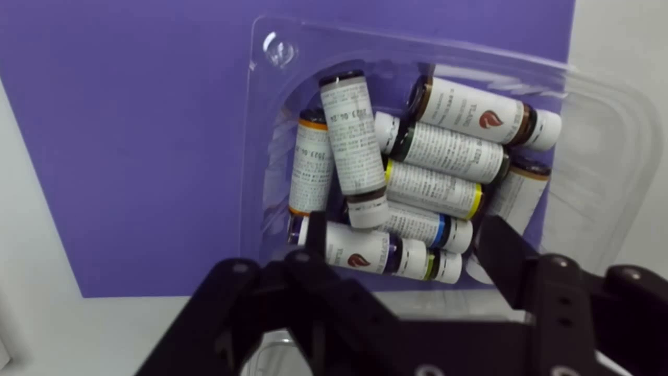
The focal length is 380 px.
Point (154, 80) and point (34, 102): distance in m? Round it. Just the number. 0.08
Between point (633, 296) and point (183, 107), which is nearer the lens? point (633, 296)
Tell me how far into the scene point (562, 187) sits, measured from the camera. I need it in m. Round it. Just the number. 0.23
depth from camera for point (123, 325)
I need it in m. Round it. Just the number. 0.30
Any idea how far point (123, 325) is from point (633, 296) in m? Round it. Just the number. 0.32
what depth is point (34, 102) at
I need it in m. Round it. Just the number. 0.23
Point (562, 187) from point (42, 291), distance in m? Round it. Just the number. 0.37
